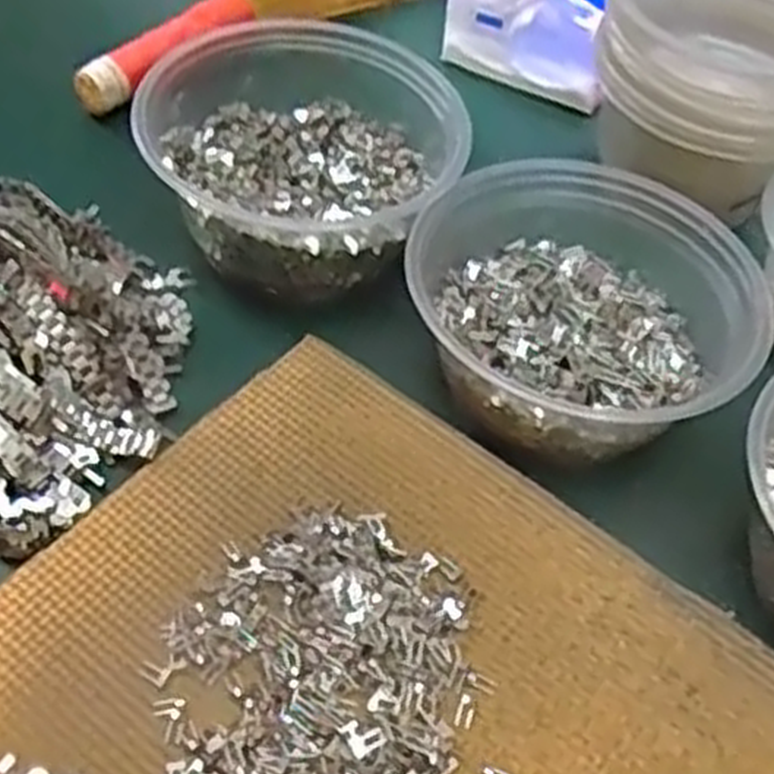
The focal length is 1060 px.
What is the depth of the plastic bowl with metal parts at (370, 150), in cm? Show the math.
Edges: (132, 137), (473, 137)
Physical size ≈ 14.7 cm
Apparent size = 473 - 132 = 341 px
Distance = focal length * physical size / apparent size = 1060 * 14.7 / 341 = 45.7 cm
